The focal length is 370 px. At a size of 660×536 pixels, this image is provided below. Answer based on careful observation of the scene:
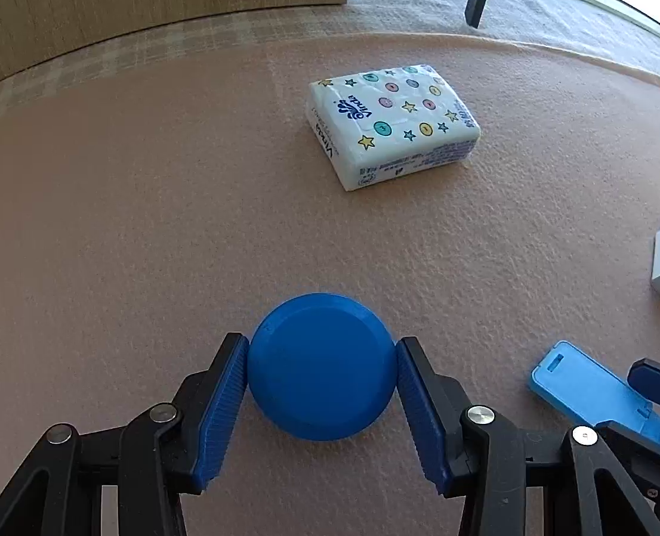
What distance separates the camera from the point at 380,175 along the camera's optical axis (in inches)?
6.36

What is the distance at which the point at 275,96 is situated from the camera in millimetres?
187

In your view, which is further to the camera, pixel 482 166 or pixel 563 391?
pixel 482 166

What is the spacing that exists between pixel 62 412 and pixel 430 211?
0.632 ft

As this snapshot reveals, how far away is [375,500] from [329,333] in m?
0.07

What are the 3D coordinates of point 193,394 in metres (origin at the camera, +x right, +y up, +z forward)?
(-0.035, -0.033, 0.088)

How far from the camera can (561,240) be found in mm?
178

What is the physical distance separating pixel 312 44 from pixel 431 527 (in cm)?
27.1

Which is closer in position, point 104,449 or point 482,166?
point 104,449

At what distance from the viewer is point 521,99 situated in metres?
0.22

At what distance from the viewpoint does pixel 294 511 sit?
11.9 cm

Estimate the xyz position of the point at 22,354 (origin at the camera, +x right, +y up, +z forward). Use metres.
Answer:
(-0.140, -0.042, 0.121)

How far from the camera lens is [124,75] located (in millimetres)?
184

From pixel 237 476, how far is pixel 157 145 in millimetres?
160

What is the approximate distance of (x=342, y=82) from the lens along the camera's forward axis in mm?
159

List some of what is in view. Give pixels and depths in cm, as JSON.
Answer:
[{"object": "stand", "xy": [595, 391], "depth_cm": 12.2}, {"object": "blue disc", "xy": [320, 366], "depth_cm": 11.2}]

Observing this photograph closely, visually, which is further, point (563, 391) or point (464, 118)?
point (464, 118)

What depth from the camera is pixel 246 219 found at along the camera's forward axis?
15.9 centimetres
